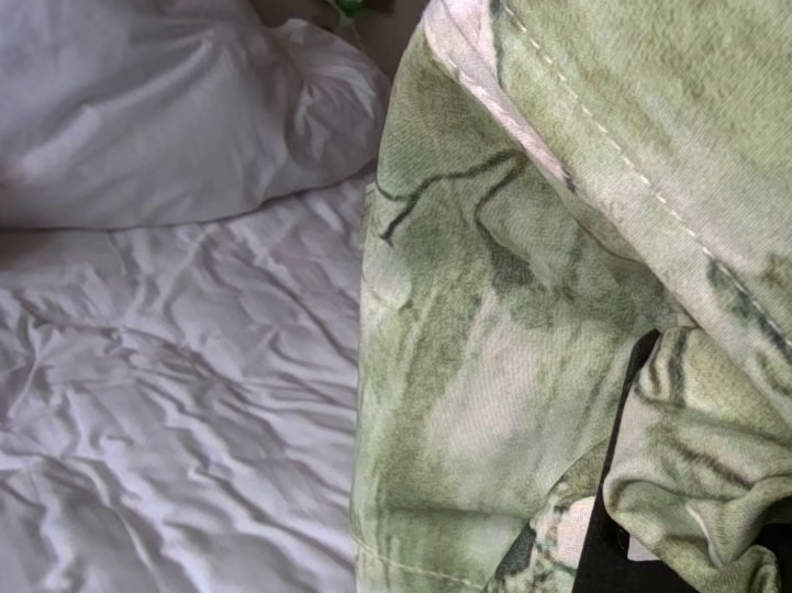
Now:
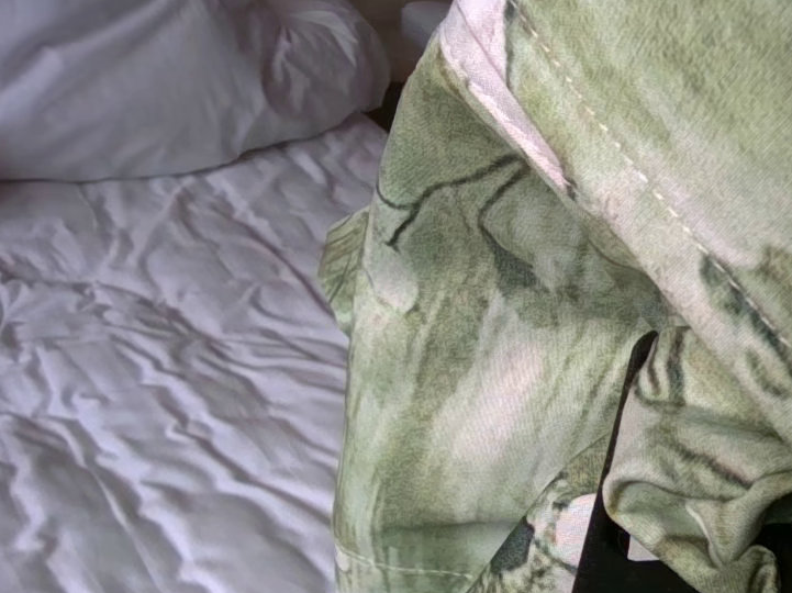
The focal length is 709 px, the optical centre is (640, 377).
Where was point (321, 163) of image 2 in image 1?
[338, 210]
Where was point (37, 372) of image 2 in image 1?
[67, 415]
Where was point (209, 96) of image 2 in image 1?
[234, 148]
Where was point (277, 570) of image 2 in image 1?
out of view
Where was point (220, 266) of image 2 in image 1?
[241, 311]
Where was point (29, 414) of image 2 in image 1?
[58, 455]
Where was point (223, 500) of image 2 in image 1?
[242, 540]
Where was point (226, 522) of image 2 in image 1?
[245, 562]
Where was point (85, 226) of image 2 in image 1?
[113, 273]
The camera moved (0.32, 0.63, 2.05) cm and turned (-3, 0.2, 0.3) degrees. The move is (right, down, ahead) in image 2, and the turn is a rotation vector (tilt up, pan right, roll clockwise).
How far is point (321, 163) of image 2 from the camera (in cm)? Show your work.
In image 1: (338, 210)
Lens distortion: small
Without the rotation = (338, 210) rotated by (3, -0.2, -0.3) degrees = (330, 172)
Shift in x = 330 − 321 = 9 px, too small to triangulate
Estimated depth ≈ 96.1 cm
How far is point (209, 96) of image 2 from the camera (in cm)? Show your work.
In image 1: (234, 148)
Lens distortion: small
Without the rotation = (234, 148) rotated by (3, -0.2, -0.3) degrees = (222, 108)
Shift in x = 222 − 209 = 13 px
Pixels from centre = 222 − 640 = -418 px
Depth = (focal length × move right − pixels from centre × move ahead) ÷ shift = (709 × 0.32 − (-418) × 2.05) ÷ 13 = (226.88 − (-856.9)) ÷ 13 = 1083.78 ÷ 13 = 83.4 cm
